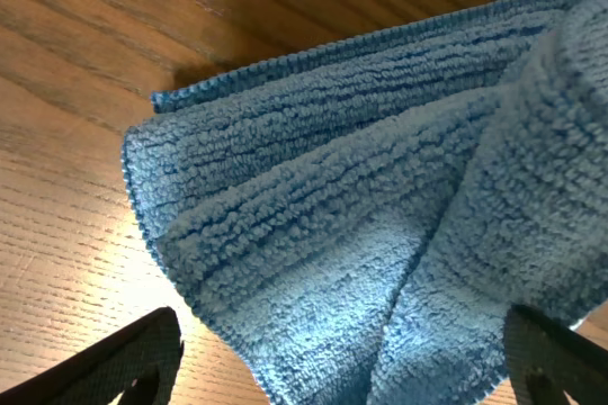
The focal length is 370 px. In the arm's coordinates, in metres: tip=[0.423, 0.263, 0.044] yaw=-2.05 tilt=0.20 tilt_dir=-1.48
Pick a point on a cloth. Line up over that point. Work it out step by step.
Cloth: at (419, 176)
Spot straight below the gripper: (314, 246)
Error right in the image ≈ 0.027 m
Error up in the image ≈ 0.037 m
Image right, in the arm's axes = (cos(yaw), sin(yaw)) = (cos(-2.05), sin(-2.05)) = (-0.461, -0.887)
Image up, in the arm's axes = (-sin(yaw), cos(yaw)) = (0.887, -0.461)
Move = error right × image right + error up × image up = 0.027 × (-0.461, -0.887) + 0.037 × (0.887, -0.461) = (0.020, -0.041) m
Target = tip + move = (0.423, 0.263) + (0.020, -0.041) = (0.443, 0.222) m
Length of the move = √(0.020² + (-0.041)²) = 0.046 m
Lined up already (within 0.02 m)? 0.046 ≥ 0.02, so no
